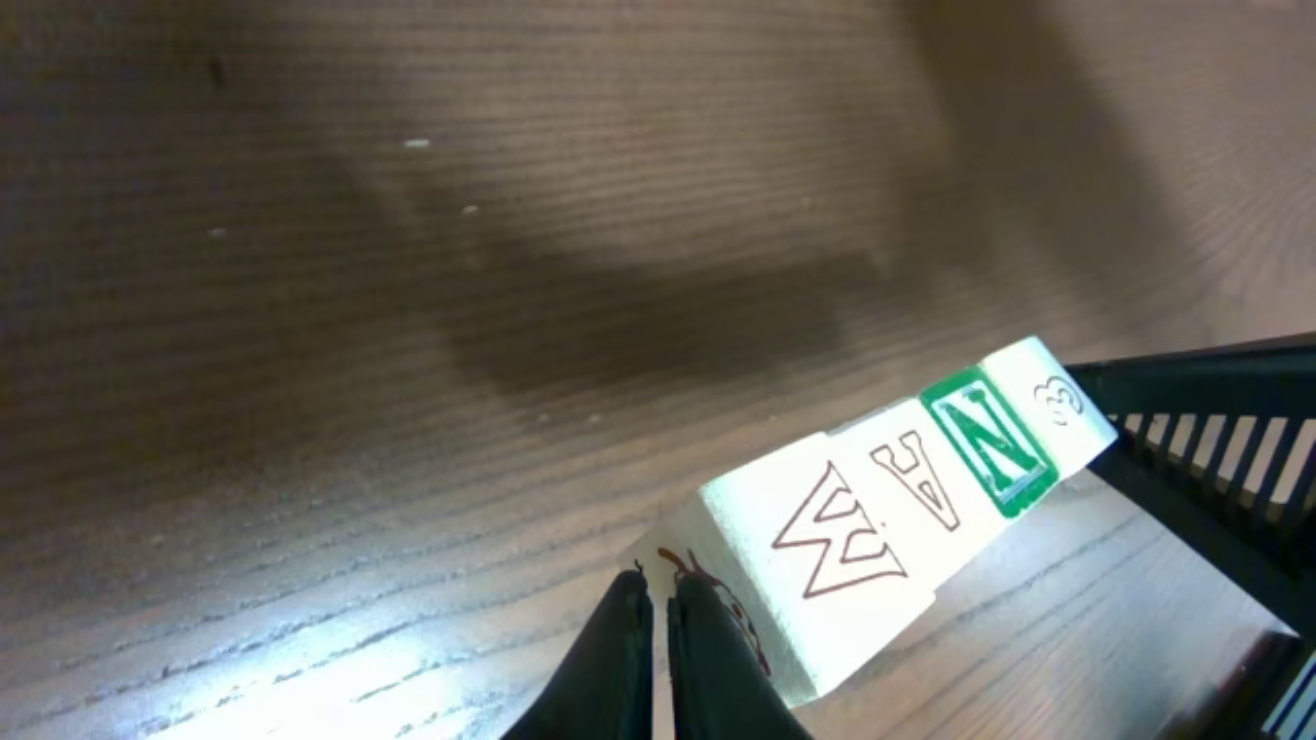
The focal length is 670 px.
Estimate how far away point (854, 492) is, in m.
0.10
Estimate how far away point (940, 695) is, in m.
0.24
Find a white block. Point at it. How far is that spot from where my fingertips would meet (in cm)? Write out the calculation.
Where the fingertips would meet: pixel (655, 607), depth ≈ 9.5 cm
White block: pixel (907, 469), depth ≈ 11.1 cm
Ahead = object depth - fingertip depth = 11.1 - 9.5 = 1.6 cm
Right of the fingertips ≈ 4.2 cm
Down from the fingertips ≈ -1.7 cm
Total distance = √(ahead² + right² + down²) = √(1.6² + 4.2² + (-1.7)²) = 4.8 cm
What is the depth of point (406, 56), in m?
0.15
